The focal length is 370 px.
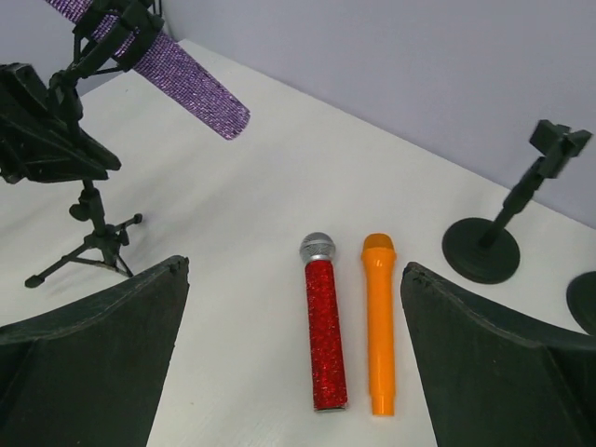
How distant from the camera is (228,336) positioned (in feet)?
1.559

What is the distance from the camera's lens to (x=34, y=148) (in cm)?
34.3

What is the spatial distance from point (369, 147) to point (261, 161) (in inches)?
7.88

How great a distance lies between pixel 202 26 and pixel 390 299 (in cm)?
75.5

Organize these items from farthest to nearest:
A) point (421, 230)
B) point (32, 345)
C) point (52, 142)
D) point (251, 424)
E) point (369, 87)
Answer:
point (369, 87)
point (421, 230)
point (251, 424)
point (52, 142)
point (32, 345)

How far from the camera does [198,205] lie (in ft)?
1.979

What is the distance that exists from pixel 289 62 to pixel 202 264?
18.19 inches

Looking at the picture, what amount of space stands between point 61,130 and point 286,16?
0.489 meters

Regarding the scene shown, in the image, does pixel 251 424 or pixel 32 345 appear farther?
pixel 251 424

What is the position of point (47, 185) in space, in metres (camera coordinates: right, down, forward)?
(-0.442, -0.065, 0.634)

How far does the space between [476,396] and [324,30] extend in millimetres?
677

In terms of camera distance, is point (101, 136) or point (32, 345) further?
point (101, 136)

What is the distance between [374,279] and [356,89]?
1.265 feet

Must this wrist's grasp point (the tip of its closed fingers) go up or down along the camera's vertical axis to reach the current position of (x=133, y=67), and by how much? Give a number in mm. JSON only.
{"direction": "up", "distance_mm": 137}

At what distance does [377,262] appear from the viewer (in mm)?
489

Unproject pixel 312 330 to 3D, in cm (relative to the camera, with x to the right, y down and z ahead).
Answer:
(1.6, 13.3, 45.2)

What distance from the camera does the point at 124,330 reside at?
96 millimetres

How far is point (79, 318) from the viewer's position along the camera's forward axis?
0.084m

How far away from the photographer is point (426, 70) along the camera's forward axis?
0.572 meters

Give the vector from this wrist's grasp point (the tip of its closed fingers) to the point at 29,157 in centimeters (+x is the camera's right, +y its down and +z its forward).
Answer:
(-25.9, -8.1, 20.0)

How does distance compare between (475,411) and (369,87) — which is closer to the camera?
(475,411)

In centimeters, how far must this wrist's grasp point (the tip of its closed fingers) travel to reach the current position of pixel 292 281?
37.5

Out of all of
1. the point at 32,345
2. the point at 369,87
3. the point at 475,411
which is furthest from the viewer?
the point at 369,87

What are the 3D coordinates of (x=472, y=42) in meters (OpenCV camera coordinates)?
(0.241, -0.252, 0.503)

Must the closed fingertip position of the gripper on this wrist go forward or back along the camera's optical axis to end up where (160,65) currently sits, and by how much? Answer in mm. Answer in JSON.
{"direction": "forward", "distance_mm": 133}

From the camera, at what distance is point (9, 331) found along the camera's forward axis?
7.4 centimetres

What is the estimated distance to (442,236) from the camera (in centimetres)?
55.8
